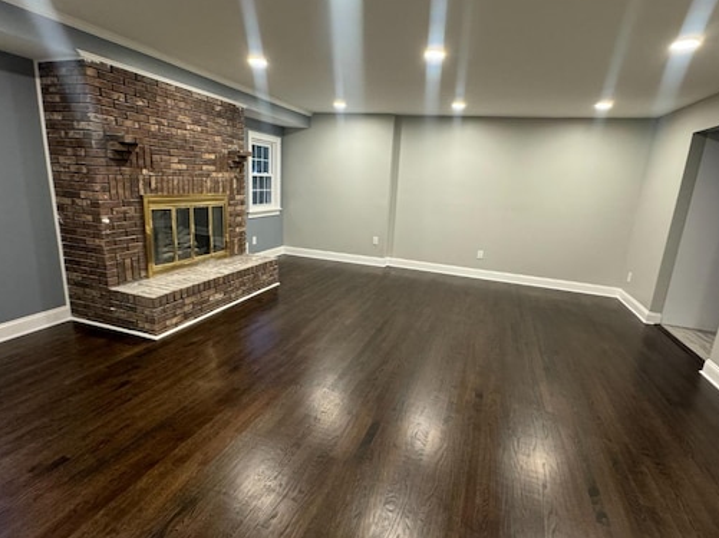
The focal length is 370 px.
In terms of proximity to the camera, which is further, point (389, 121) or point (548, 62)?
point (389, 121)

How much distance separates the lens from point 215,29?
278 centimetres

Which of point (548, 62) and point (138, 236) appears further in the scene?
point (138, 236)

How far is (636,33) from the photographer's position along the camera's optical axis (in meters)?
2.27

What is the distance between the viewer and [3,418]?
2.24 m

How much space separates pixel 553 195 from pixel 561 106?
1.37 m

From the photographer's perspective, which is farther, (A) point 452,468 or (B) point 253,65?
(B) point 253,65

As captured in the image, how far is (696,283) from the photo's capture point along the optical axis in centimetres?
404

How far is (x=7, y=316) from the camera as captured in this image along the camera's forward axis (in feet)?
10.5

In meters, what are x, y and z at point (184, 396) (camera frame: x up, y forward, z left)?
(-0.85, 2.50, 1.15)

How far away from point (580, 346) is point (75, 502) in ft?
13.0

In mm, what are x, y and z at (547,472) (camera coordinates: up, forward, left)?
(-1102, 1968, -1022)

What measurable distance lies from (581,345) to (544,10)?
2972 mm

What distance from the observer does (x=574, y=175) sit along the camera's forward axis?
5.21 metres

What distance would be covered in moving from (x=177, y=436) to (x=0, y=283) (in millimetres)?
2295

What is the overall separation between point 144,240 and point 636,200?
20.3 feet

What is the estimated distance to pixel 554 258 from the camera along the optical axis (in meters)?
5.52

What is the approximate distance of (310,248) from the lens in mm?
6802

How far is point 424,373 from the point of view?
9.68 ft

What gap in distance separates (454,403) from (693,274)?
355 centimetres

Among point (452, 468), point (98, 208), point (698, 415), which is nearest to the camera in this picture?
point (452, 468)

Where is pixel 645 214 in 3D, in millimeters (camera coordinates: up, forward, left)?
(718, 4695, -3764)

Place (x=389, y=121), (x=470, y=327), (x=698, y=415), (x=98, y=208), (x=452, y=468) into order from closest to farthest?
(x=452, y=468) → (x=698, y=415) → (x=98, y=208) → (x=470, y=327) → (x=389, y=121)
